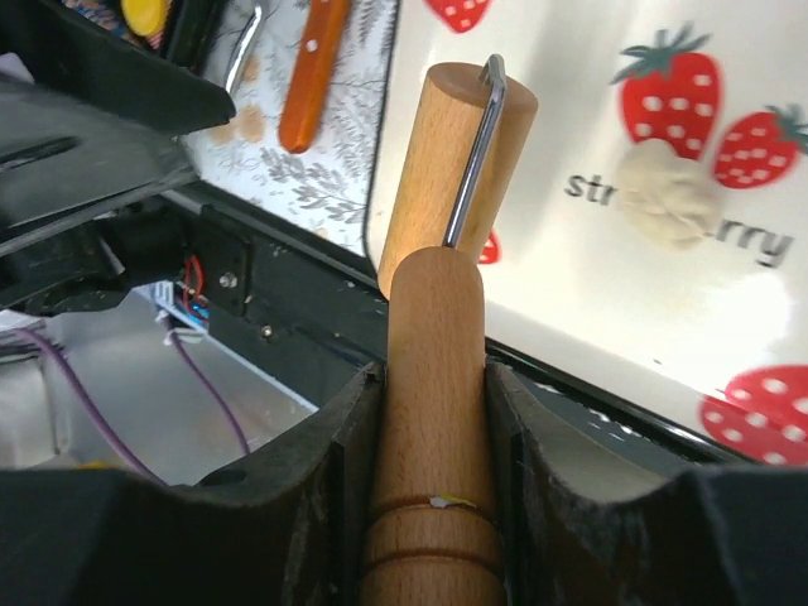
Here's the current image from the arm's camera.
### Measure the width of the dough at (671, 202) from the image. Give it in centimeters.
5.4 centimeters

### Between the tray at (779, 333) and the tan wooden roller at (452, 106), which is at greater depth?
the tray

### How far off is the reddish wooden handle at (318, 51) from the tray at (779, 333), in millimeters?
310 millimeters

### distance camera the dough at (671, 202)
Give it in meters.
0.256 meters

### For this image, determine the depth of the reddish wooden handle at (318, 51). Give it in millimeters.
347 millimeters

